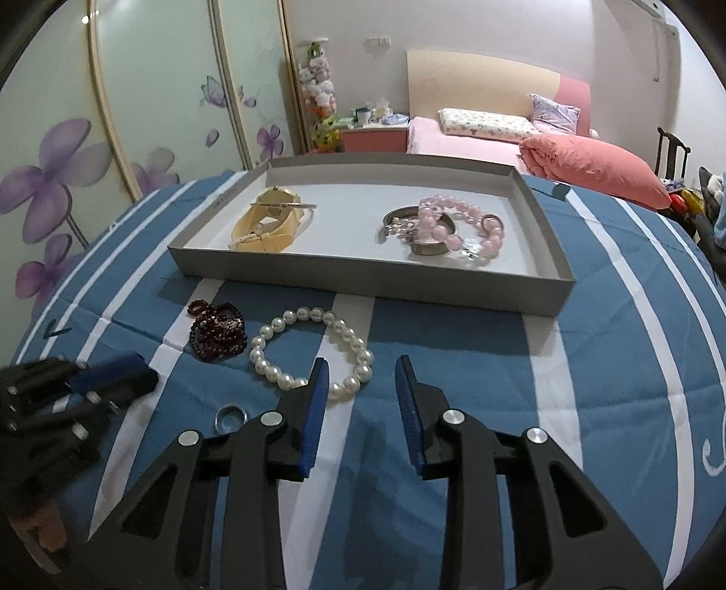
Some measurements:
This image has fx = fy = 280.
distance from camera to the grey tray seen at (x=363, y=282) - 18.2 centimeters
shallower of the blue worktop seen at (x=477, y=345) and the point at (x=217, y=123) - The blue worktop seen at (x=477, y=345)
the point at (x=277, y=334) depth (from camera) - 17.8 centimeters
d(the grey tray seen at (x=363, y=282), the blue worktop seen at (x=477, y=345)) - 8.2 centimeters
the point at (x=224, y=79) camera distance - 102.5 centimeters
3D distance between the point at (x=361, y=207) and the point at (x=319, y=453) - 23.3 centimeters
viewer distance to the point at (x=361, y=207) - 28.2 centimeters
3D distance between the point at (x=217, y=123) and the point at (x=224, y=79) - 27.9 centimeters
